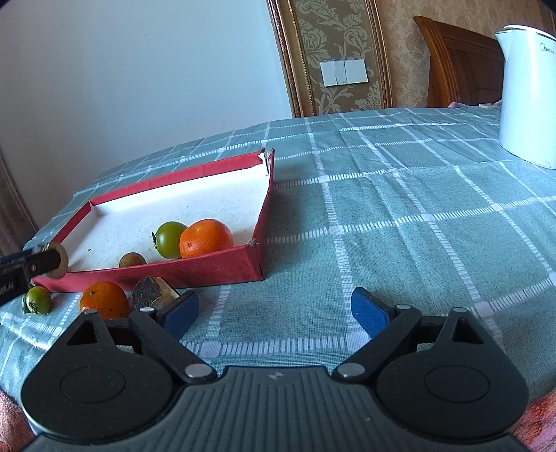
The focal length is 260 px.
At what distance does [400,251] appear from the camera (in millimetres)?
183

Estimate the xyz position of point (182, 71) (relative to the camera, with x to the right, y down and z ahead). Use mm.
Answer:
(-308, -534, 707)

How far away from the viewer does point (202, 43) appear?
2.185ft

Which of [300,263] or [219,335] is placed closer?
[219,335]

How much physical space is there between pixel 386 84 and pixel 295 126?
546 mm

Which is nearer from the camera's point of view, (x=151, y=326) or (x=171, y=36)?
(x=151, y=326)

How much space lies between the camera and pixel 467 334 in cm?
6.6

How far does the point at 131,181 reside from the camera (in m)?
0.497

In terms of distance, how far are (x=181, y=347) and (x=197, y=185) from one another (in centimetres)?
30.3

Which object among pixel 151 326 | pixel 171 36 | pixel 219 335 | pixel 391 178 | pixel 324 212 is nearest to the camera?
pixel 151 326

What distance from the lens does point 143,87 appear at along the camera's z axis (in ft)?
2.311

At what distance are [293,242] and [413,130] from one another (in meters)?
0.363

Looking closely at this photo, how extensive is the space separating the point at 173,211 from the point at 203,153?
0.244 m

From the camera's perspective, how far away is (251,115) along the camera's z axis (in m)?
0.835

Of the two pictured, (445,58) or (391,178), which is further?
(445,58)

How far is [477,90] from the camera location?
782 mm

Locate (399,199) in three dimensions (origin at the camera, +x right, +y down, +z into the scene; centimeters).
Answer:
(12.3, -3.3, 23.7)

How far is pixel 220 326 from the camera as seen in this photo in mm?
162

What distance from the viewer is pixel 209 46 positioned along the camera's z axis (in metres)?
0.677

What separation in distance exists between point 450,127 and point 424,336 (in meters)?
0.503

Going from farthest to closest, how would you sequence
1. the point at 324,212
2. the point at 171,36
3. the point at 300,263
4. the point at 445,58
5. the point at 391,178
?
1. the point at 445,58
2. the point at 171,36
3. the point at 391,178
4. the point at 324,212
5. the point at 300,263

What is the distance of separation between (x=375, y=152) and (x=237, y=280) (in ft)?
0.916

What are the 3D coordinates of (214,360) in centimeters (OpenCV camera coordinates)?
(-3.7, 7.8, 14.1)
